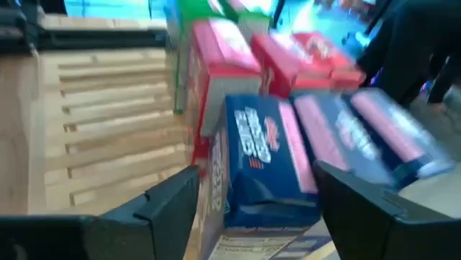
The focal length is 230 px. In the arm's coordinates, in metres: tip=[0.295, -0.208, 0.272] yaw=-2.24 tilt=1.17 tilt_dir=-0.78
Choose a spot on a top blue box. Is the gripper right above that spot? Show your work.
Top blue box: at (263, 156)
Going straight down, the gripper lands at: (257, 169)
Offset right in the picture: about 0.001 m
Offset up in the picture: about 0.002 m
Picture right, in the arm's axes = (cos(yaw), sin(yaw)) = (cos(-2.24), sin(-2.24)) = (-0.620, -0.784)
Picture up, in the arm's axes = (-sin(yaw), cos(yaw)) = (0.784, -0.620)
Move = offset right * picture right + offset up * picture up = 0.001 * (-0.620, -0.784) + 0.002 * (0.784, -0.620) = (0.001, -0.002) m
New position = tip + move = (0.295, -0.208) + (0.001, -0.002) = (0.296, -0.210) m
Length of the move = sqrt(0.001^2 + (-0.002)^2) = 0.002 m
Lined up (within 0.02 m)? 0.002 < 0.02, so yes
